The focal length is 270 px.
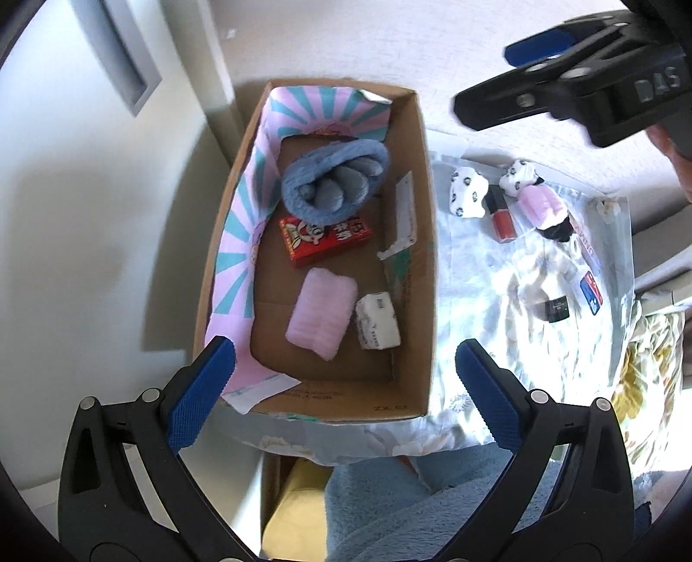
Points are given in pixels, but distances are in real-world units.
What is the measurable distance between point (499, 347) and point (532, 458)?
322mm

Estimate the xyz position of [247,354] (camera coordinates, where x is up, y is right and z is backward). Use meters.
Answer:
(-0.077, -0.102, -0.261)

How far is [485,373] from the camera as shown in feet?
0.265

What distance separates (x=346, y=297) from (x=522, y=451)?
0.739 feet

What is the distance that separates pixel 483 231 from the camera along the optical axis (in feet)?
1.058

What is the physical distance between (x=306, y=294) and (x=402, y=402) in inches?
5.44

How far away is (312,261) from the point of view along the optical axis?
0.289m

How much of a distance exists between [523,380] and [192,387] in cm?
40.1

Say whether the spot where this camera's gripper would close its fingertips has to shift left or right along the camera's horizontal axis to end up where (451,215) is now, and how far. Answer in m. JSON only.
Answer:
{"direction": "right", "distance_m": 0.142}

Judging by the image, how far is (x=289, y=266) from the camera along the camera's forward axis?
29.3cm

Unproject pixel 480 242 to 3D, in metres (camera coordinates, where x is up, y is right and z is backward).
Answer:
(0.053, 0.182, -0.320)

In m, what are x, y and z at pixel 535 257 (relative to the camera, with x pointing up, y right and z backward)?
(0.039, 0.298, -0.335)

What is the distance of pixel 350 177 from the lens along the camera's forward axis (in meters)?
0.213

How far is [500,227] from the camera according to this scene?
31.4cm

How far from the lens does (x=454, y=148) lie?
0.311 meters

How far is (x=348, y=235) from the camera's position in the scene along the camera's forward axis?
0.274 meters

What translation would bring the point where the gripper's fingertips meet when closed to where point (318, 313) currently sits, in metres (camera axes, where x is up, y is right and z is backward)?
(0.004, -0.025, -0.128)

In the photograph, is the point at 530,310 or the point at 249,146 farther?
the point at 530,310

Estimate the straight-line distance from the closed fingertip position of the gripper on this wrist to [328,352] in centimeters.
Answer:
13.4

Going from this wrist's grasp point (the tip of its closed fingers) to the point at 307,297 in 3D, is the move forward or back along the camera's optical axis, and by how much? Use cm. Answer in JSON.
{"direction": "forward", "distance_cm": 13.2}

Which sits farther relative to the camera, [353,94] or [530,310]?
[530,310]

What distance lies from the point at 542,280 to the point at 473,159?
216 mm

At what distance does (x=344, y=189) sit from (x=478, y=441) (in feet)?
1.150

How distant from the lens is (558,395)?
0.300 metres
